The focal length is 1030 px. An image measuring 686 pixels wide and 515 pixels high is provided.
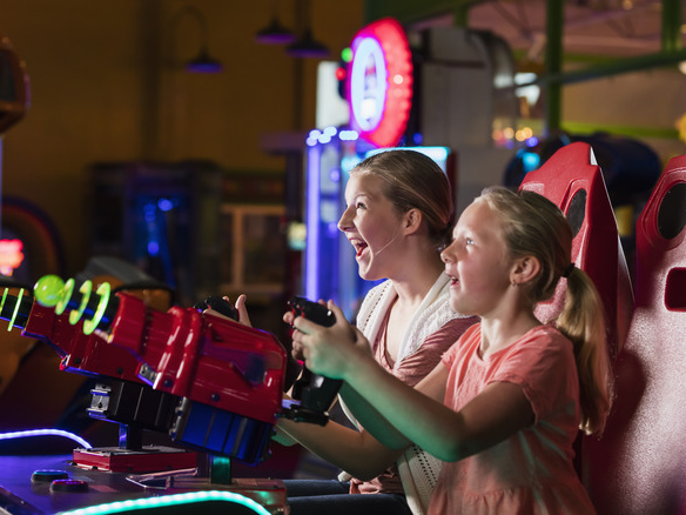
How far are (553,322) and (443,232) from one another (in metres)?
0.38

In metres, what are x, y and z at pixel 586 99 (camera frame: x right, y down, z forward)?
(3.14, -2.04, 13.23)

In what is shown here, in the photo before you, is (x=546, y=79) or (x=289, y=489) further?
(x=546, y=79)

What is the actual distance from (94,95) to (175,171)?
1.98m

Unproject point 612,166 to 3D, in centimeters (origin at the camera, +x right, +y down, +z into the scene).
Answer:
(121, -41, 460)

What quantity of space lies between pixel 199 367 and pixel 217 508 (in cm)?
18

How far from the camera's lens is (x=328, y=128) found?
6.24m

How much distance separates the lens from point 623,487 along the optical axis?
1667mm

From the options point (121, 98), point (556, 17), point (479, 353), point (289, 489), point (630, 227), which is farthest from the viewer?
point (121, 98)

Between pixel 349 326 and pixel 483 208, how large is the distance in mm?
306

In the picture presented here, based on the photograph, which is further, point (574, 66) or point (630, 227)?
point (574, 66)

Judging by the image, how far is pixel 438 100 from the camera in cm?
559

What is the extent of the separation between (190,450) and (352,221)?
0.48 m

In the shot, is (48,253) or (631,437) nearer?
(631,437)

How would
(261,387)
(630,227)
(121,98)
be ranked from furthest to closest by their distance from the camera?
(121,98)
(630,227)
(261,387)

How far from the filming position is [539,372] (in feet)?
4.29

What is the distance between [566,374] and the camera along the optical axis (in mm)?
1343

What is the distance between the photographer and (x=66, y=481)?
1349mm

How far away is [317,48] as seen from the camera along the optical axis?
34.7ft

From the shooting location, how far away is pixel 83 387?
10.4ft

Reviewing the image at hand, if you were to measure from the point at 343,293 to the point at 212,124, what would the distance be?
7248 mm

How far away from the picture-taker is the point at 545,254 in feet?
4.57

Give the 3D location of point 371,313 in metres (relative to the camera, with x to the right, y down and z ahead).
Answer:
(0.06, 0.11, 1.98)
